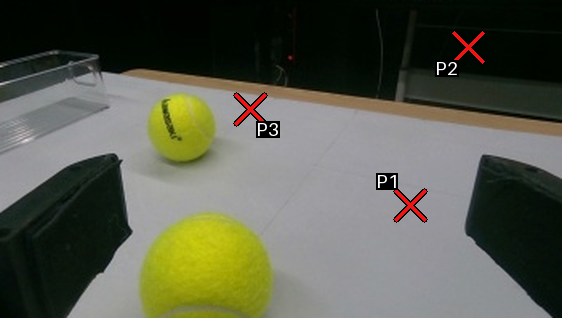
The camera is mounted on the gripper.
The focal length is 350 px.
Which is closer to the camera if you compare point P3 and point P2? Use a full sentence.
Between point P3 and point P2, the one more in the foreground is point P3.
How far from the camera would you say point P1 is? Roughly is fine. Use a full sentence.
The distance between the lens and point P1 is 0.3 metres.
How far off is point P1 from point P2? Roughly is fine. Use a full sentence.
Measured in 3D, the distance from point P2 to point P1 is 1.4 metres.
